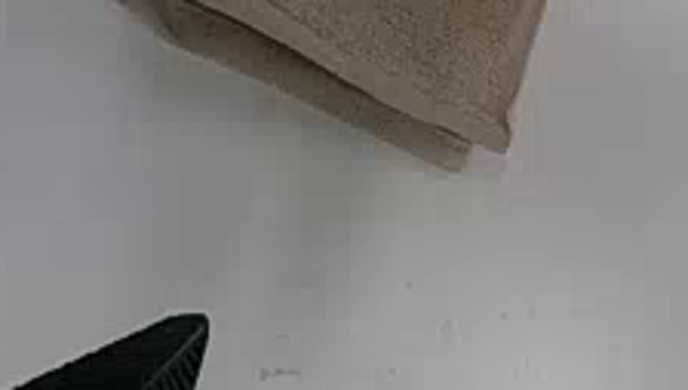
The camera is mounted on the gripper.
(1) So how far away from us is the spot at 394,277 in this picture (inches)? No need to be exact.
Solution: 11 in
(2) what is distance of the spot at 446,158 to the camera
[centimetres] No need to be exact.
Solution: 28 cm
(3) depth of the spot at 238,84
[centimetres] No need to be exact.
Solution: 26 cm
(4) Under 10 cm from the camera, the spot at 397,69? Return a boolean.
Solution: false
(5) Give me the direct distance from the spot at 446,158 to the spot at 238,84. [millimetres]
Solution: 88 mm
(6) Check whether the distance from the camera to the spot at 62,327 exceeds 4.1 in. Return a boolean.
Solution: true
